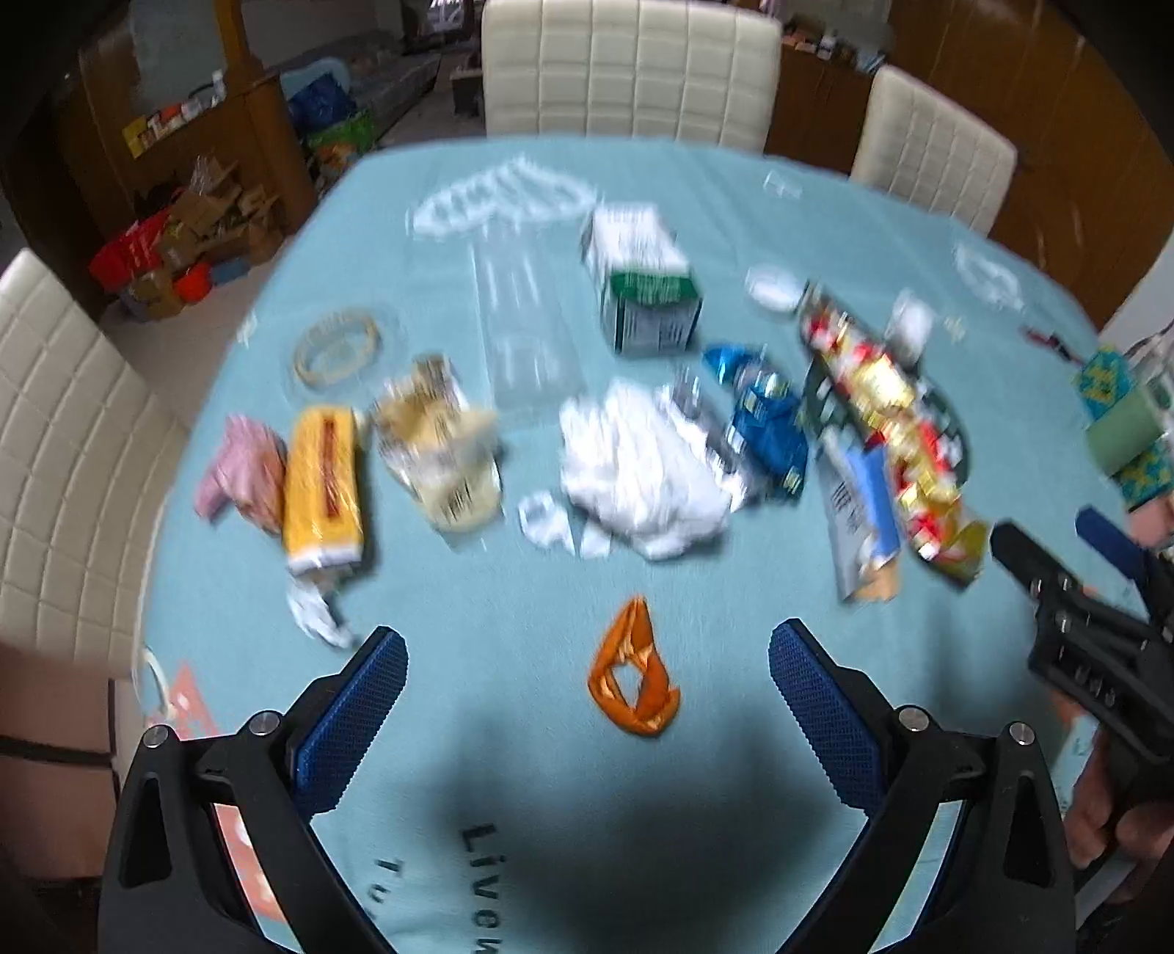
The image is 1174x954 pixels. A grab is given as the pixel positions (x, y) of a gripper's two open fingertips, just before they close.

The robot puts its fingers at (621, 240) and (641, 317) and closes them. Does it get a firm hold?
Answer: No

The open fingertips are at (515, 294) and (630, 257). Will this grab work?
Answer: No

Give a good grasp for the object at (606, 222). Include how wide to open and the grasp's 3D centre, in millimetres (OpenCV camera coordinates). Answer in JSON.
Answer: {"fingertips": [[558, 272], [696, 272]], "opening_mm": 87, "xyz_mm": [26, -140, 251]}

